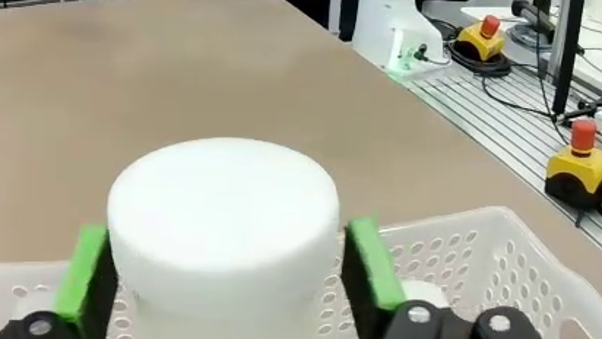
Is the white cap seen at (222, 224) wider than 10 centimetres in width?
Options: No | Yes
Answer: No
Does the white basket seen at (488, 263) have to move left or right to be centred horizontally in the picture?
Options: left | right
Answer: left
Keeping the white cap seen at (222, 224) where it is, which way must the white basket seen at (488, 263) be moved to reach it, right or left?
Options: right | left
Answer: left
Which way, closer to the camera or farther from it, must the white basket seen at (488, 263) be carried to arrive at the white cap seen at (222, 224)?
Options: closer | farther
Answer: closer
